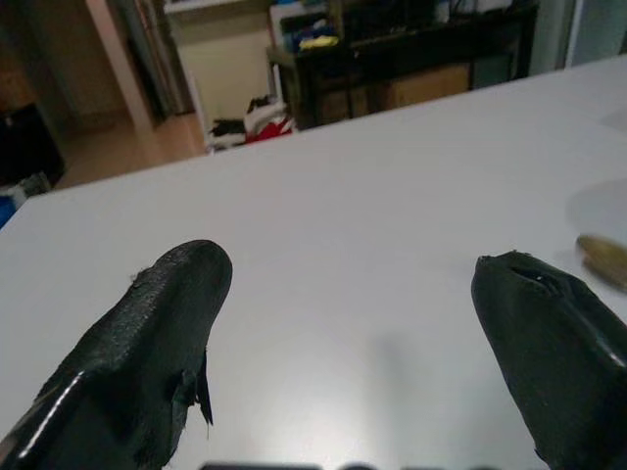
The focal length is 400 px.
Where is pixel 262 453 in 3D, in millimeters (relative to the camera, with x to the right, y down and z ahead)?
(-25, 102, 185)

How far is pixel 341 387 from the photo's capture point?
0.688ft

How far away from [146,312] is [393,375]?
172mm

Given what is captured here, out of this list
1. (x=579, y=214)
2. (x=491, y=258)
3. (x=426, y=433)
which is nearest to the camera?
(x=491, y=258)

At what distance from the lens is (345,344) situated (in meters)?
0.24

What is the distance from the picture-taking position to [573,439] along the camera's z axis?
0.07 meters

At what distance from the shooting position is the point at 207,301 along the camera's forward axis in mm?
86

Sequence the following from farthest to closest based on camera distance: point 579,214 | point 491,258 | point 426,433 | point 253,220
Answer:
1. point 253,220
2. point 579,214
3. point 426,433
4. point 491,258

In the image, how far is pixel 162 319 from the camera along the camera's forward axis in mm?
67

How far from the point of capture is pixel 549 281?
7.5cm

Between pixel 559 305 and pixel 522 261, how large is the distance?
0.057 ft

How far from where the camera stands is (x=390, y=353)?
0.734 ft

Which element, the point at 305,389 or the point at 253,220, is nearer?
the point at 305,389

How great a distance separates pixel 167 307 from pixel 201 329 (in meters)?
0.01

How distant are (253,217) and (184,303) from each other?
0.33 m

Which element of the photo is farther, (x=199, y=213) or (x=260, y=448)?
(x=199, y=213)

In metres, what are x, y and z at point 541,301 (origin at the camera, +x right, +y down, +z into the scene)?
(0.042, 0.012, 0.073)

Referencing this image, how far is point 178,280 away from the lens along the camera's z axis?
0.246 feet

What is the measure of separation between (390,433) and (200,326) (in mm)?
138

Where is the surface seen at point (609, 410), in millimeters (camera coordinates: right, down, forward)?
(46, 27, 61)

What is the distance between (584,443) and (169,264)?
80 mm

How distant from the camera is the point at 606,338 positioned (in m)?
0.06

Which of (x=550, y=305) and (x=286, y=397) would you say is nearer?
(x=550, y=305)
